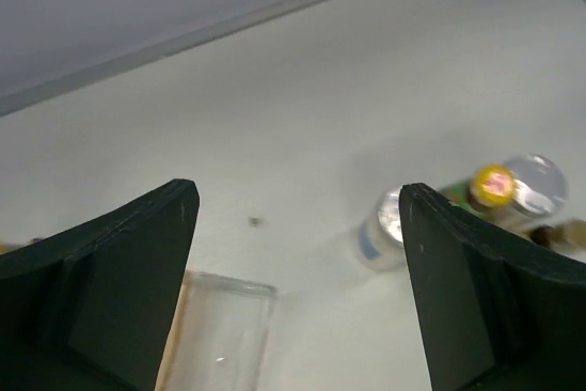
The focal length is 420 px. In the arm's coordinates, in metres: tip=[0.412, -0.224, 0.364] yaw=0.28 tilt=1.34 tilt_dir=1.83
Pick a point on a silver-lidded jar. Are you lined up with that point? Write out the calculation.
Silver-lidded jar: at (540, 178)
Going straight down, the gripper lands at: (276, 294)
Error right in the image: about 0.232 m
Error up in the image: about 0.086 m
Image right, in the arm's axes = (cos(yaw), sin(yaw)) = (cos(0.28), sin(0.28)) = (0.961, 0.276)
Image up, in the arm's axes = (-sin(yaw), cos(yaw)) = (-0.276, 0.961)
Move = error right * image right + error up * image up = 0.232 * (0.961, 0.276) + 0.086 * (-0.276, 0.961) = (0.199, 0.147) m
New position = tip + move = (0.412, -0.224) + (0.199, 0.147) = (0.611, -0.077) m
Distance to move = sqrt(0.199^2 + 0.147^2) = 0.247 m
Lined up (within 0.02 m)? 0.247 >= 0.02, so no
